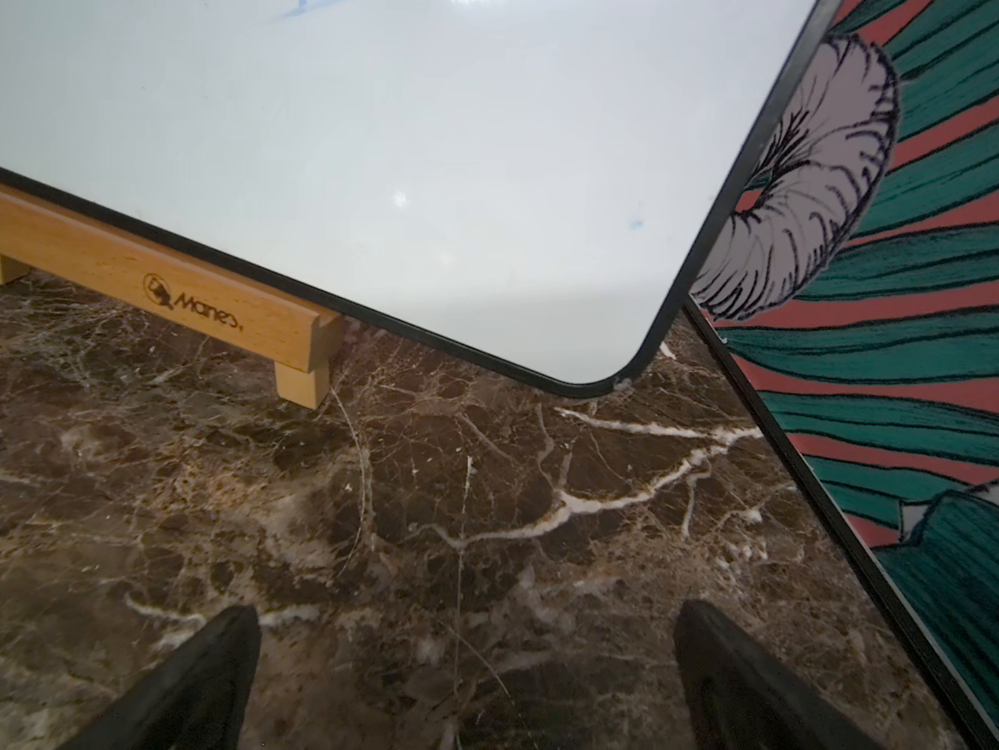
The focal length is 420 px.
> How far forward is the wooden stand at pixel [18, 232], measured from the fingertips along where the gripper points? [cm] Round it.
9 centimetres.
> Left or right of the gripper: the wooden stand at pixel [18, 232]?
Left!
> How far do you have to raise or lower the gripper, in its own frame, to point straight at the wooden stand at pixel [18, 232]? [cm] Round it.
Up: 7 centimetres.
